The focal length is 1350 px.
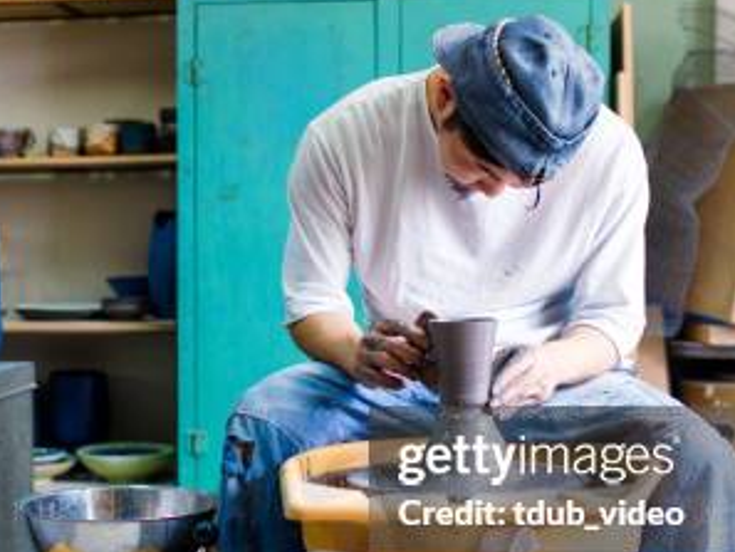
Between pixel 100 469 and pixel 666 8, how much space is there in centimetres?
235

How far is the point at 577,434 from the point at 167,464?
2482 mm

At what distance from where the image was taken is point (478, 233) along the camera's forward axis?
225cm

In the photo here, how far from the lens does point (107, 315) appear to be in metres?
4.34

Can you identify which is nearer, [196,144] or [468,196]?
[468,196]

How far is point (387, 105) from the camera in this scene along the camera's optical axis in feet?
7.48

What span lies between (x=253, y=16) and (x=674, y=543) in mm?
2546

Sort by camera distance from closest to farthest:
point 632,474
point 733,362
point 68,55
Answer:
point 632,474 → point 733,362 → point 68,55

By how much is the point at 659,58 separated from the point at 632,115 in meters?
0.39

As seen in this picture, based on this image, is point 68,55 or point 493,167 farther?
point 68,55

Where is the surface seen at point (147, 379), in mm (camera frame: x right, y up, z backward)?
(-783, -370, -4738)

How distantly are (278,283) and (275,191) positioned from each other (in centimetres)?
28

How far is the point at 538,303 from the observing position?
2.29 m

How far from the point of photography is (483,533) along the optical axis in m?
1.66

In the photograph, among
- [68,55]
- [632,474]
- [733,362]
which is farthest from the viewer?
[68,55]

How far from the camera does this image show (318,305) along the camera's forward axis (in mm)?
2249

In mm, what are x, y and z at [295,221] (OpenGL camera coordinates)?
(-123, 93, -2297)

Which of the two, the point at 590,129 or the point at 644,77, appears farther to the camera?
the point at 644,77

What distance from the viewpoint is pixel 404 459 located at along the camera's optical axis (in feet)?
5.97

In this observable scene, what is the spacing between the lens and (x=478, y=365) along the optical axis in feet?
5.99

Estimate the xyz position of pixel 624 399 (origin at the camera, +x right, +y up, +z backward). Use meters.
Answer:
(0.39, -0.19, -2.10)

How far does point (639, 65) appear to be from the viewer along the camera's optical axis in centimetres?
451

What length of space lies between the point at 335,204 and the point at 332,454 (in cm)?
55
